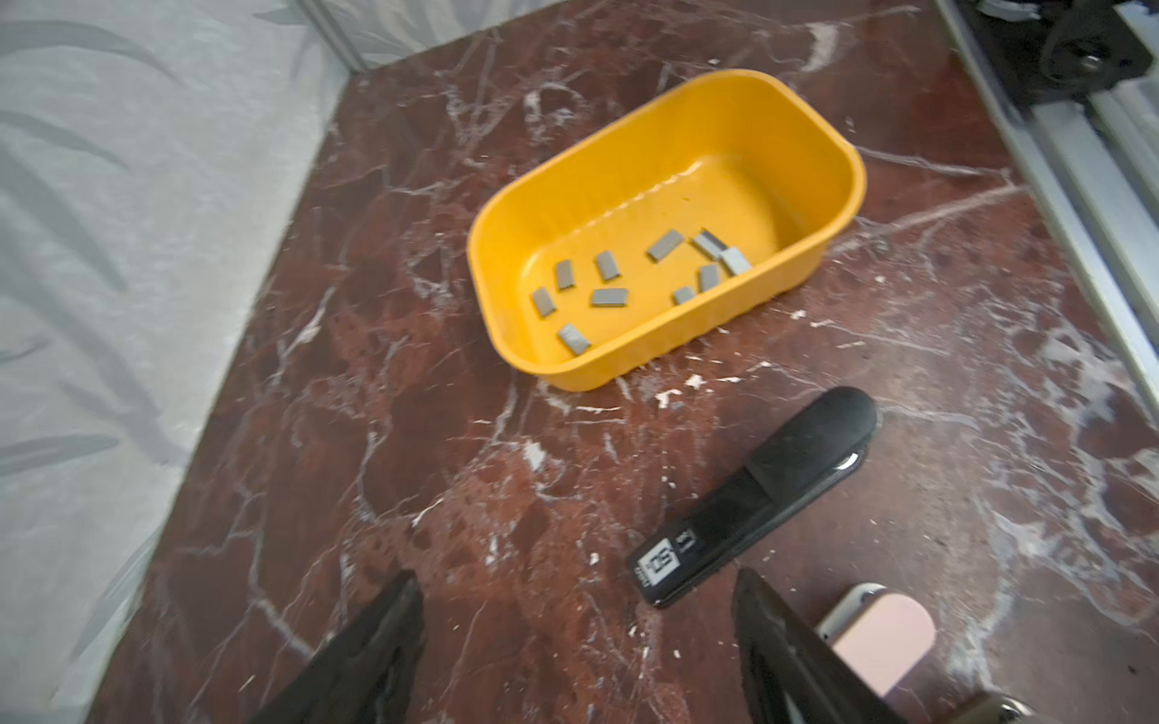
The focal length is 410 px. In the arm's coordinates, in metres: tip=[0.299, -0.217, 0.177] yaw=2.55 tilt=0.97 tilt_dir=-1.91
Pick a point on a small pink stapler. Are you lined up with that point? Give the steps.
Small pink stapler: at (877, 640)
Where the gripper would land if lowered straight down: (663, 585)
Error right in the image ≈ 0.090 m
Error up in the image ≈ -0.020 m
Image right, in the arm's axes = (cos(yaw), sin(yaw)) = (cos(2.55), sin(2.55)) = (-0.830, 0.558)
Image up, in the arm's axes = (-sin(yaw), cos(yaw)) = (-0.558, -0.830)
Move = error right × image right + error up × image up = 0.090 × (-0.830, 0.558) + (-0.020) × (-0.558, -0.830) = (-0.064, 0.067) m
Target = tip + move = (0.299, -0.217) + (-0.064, 0.067) = (0.235, -0.150) m
Distance to move = √((-0.064)² + 0.067²) = 0.093 m
Lined up (within 0.02 m)? 0.093 ≥ 0.02, so no
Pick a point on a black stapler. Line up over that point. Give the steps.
Black stapler: at (764, 495)
Where the gripper would land if lowered straight down: (663, 585)
Error right in the image ≈ 0.055 m
Error up in the image ≈ 0.035 m
Image right, in the arm's axes = (cos(yaw), sin(yaw)) = (cos(2.55), sin(2.55)) = (-0.830, 0.558)
Image up, in the arm's axes = (-sin(yaw), cos(yaw)) = (-0.558, -0.830)
Move = error right × image right + error up × image up = 0.055 × (-0.830, 0.558) + 0.035 × (-0.558, -0.830) = (-0.065, 0.002) m
Target = tip + move = (0.299, -0.217) + (-0.065, 0.002) = (0.234, -0.215) m
Distance to move = √((-0.065)² + 0.002²) = 0.065 m
Already lined up (within 0.02 m)? 0.065 ≥ 0.02, so no
